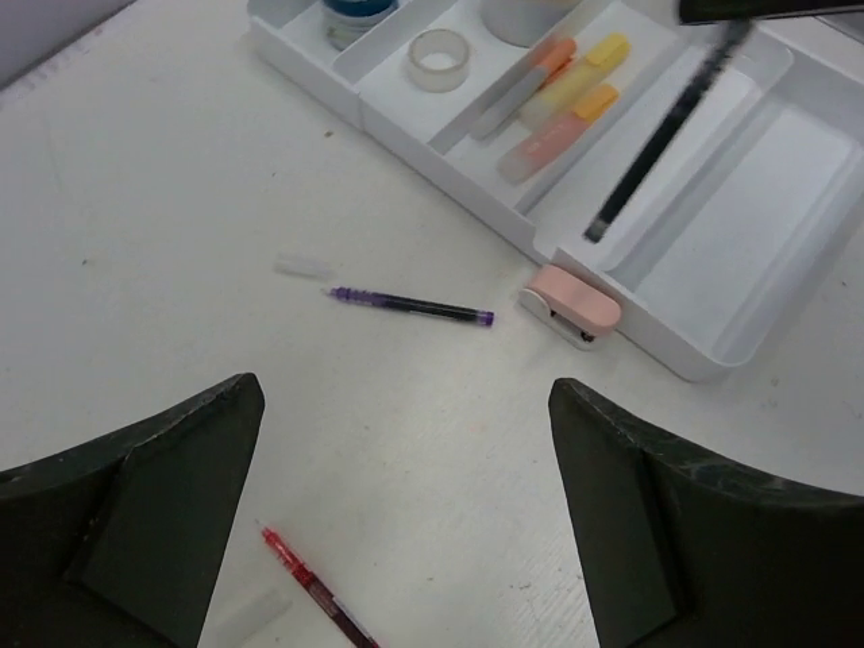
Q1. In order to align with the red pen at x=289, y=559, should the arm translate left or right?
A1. Looks like left.

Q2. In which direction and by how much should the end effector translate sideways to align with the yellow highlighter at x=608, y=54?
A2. 0.155 meters right or so.

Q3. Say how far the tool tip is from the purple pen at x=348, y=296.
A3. Close to 0.231 meters.

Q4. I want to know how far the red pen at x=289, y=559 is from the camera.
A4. The red pen at x=289, y=559 sits about 0.314 meters away.

